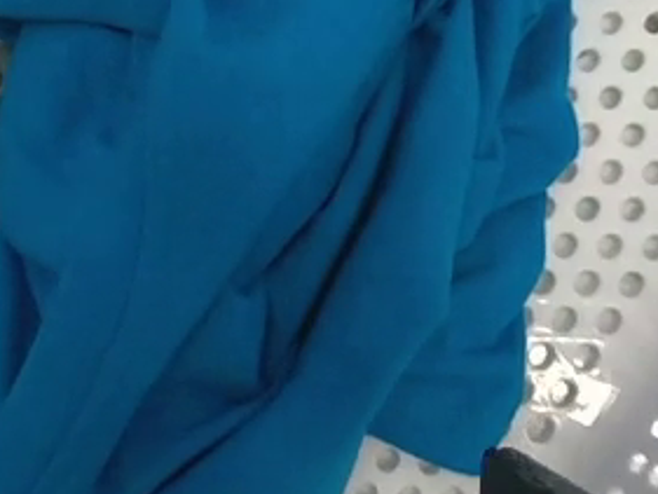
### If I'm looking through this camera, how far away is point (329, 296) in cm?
It's 19.0 cm away.

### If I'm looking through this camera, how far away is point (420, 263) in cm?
It's 19.1 cm away.

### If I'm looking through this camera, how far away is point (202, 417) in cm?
It's 18.3 cm away.

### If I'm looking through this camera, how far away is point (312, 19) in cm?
It's 16.9 cm away.

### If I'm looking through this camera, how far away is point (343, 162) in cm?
It's 18.8 cm away.

